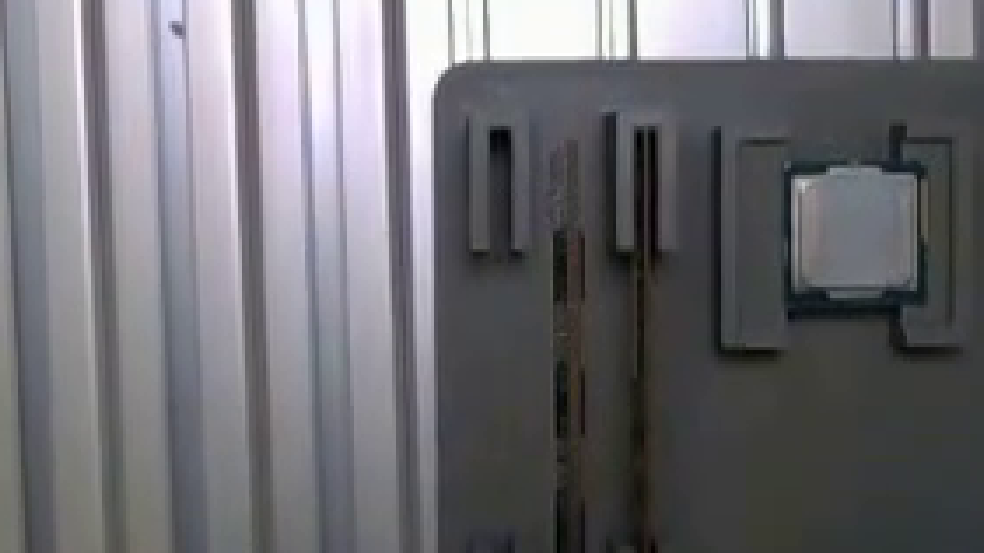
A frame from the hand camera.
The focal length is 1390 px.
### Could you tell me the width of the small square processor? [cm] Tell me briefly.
Around 3 centimetres across.

